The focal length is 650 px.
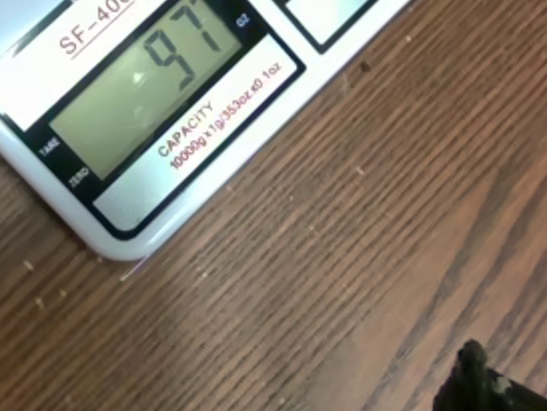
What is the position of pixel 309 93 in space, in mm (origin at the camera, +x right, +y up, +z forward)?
(9, 30, 178)

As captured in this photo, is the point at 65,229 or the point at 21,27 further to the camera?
the point at 65,229

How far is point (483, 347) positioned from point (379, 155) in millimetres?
63

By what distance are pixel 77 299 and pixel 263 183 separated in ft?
0.202

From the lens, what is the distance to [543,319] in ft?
0.698

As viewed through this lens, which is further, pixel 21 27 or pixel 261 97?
pixel 261 97

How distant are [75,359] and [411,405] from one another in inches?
3.80

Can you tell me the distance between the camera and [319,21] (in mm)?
178

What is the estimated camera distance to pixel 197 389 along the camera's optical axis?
0.600ft

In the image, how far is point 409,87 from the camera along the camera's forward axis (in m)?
0.202

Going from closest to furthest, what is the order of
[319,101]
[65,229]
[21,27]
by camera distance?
[21,27] → [65,229] → [319,101]

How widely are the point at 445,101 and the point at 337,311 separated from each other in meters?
0.070

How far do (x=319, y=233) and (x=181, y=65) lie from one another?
63 millimetres

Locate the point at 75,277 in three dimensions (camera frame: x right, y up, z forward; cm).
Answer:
(-5.4, -2.0, 17.3)

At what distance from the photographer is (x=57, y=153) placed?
155mm

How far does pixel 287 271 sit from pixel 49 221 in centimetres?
6.8

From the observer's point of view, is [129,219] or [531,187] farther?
[531,187]

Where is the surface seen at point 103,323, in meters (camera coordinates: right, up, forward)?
(-0.047, -0.033, 0.175)

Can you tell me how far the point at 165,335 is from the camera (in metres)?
0.180

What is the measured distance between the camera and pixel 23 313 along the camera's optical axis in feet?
0.554

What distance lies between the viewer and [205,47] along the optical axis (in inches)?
6.56

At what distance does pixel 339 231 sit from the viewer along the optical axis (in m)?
0.195

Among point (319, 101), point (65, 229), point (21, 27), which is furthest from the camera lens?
point (319, 101)
